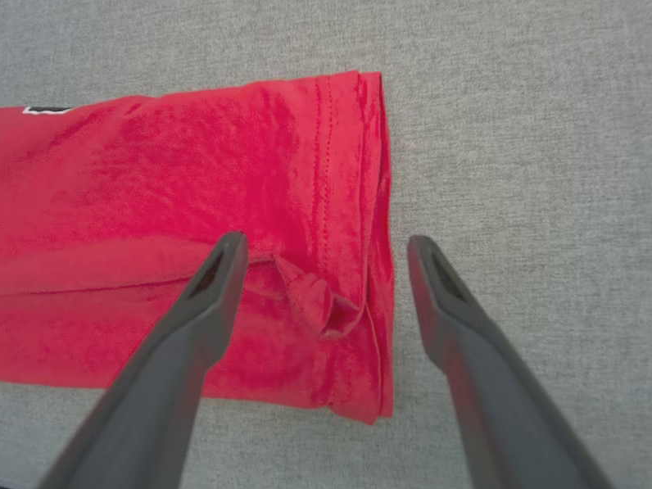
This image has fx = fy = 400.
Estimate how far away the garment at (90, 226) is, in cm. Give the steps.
Physical span: about 13.0 cm
Opposite edges: (90, 105), (90, 386)
Span in pixels = 386 - 105 = 281 px
Distance = focal length * physical span / span in pixels = 400 * 13.0 / 281 = 18.5 cm
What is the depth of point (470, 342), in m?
0.073
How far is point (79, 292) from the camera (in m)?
0.189
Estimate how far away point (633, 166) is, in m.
0.148
